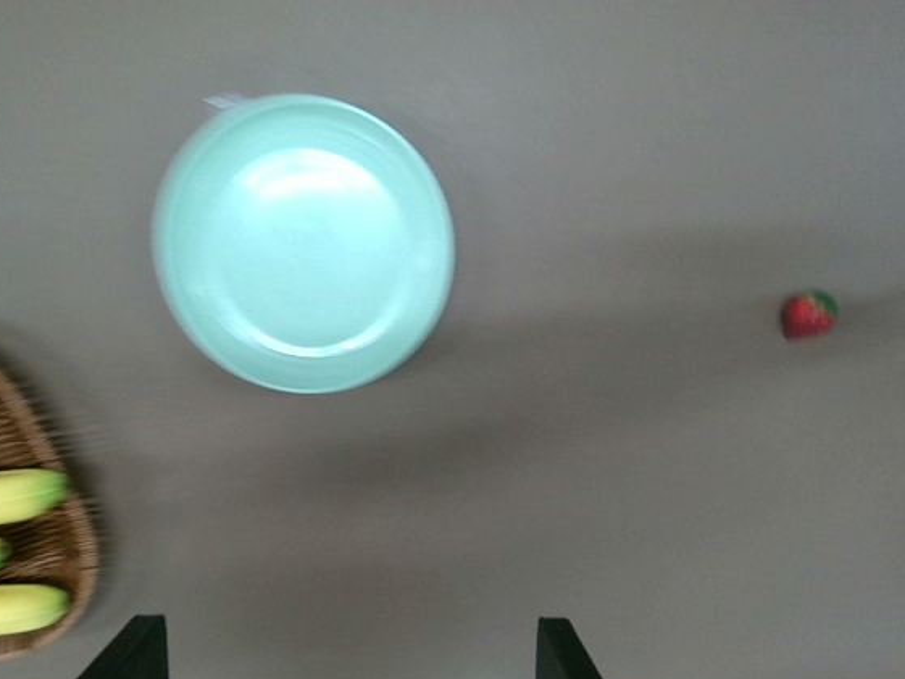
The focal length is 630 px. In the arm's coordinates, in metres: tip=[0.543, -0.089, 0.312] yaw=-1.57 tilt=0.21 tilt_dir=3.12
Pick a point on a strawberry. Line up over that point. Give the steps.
Strawberry: at (810, 312)
Spot straight below the gripper: (380, 359)
Gap right in the picture ≈ 0.308 m
Gap up in the picture ≈ 0.029 m
Picture right, in the arm's axes = (cos(yaw), sin(yaw)) = (cos(-1.57), sin(-1.57)) = (0.001, -1.000)
Picture up, in the arm's axes = (-sin(yaw), cos(yaw)) = (1.000, 0.001)
Move = gap right × picture right + gap up × picture up = 0.308 × (0.001, -1.000) + 0.029 × (1.000, 0.001) = (0.029, -0.308) m
Target = tip + move = (0.543, -0.089) + (0.029, -0.308) = (0.572, -0.397) m
Distance to move = √(0.029² + (-0.308)²) = 0.309 m
Lined up before the move (within 0.02 m)? 0.309 ≥ 0.02, so no
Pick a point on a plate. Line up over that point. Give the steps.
Plate: at (305, 241)
Spot straight below the gripper: (380, 359)
Gap right in the picture ≈ -0.051 m
Gap up in the picture ≈ 0.083 m
Picture right, in the arm's axes = (cos(yaw), sin(yaw)) = (cos(-1.57), sin(-1.57)) = (0.001, -1.000)
Picture up, in the arm's axes = (-sin(yaw), cos(yaw)) = (1.000, 0.001)
Move = gap right × picture right + gap up × picture up = -0.051 × (0.001, -1.000) + 0.083 × (1.000, 0.001) = (0.083, 0.051) m
Target = tip + move = (0.543, -0.089) + (0.083, 0.051) = (0.626, -0.038) m
Distance to move = √(0.083² + 0.051²) = 0.097 m
Lined up before the move (within 0.02 m)? 0.097 ≥ 0.02, so no
